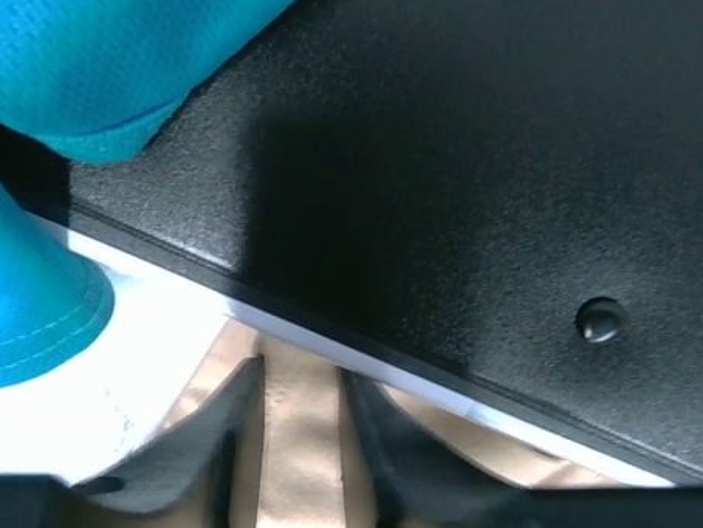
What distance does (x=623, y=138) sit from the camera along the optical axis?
9.8 centimetres

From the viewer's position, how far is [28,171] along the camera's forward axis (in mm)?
99

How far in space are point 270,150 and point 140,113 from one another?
0.023 meters

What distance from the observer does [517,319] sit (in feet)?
0.350

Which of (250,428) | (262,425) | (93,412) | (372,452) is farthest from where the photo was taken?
(93,412)

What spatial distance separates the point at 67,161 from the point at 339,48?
4.8 centimetres

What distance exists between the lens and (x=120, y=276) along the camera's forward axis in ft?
0.475

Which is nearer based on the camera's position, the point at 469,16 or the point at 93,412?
the point at 469,16

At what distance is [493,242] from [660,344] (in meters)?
0.035

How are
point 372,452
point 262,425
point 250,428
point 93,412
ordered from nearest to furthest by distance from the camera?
point 372,452 < point 250,428 < point 262,425 < point 93,412

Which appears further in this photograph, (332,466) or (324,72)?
(332,466)

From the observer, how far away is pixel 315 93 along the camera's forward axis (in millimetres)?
95

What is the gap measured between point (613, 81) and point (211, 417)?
0.083 metres

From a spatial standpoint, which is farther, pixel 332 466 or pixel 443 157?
pixel 332 466

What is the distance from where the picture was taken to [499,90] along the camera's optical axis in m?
0.096

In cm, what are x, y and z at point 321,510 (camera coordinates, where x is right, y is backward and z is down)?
(-0.9, -16.9, 7.0)

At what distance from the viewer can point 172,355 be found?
15.2cm

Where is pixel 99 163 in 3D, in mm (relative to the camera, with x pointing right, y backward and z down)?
(-42, -98, -17)

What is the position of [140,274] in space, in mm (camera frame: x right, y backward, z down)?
(-37, -104, 2)

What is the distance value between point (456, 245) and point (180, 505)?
0.062 meters

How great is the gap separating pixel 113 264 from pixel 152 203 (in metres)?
0.013

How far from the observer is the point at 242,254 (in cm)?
10.4

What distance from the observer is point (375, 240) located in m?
0.103
